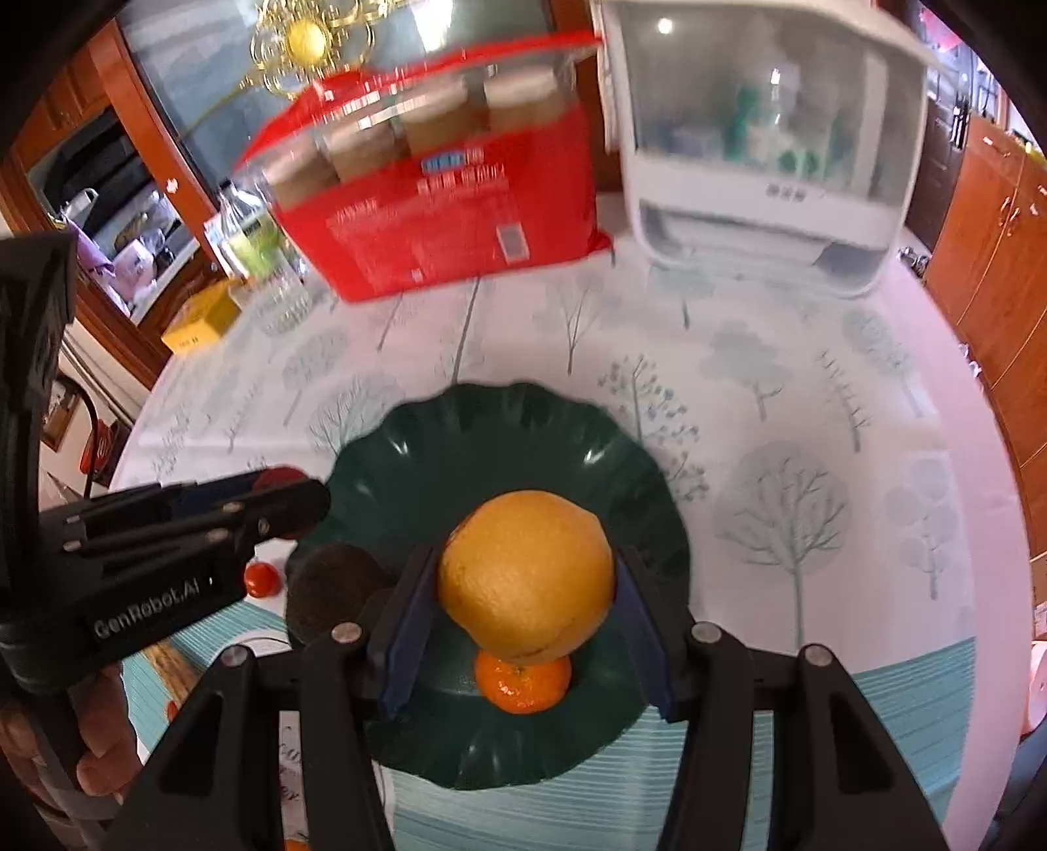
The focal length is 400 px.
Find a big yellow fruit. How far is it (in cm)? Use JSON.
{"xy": [529, 565], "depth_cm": 10.2}
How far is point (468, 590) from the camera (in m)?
0.104
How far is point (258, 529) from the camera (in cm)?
10.8
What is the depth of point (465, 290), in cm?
35.8
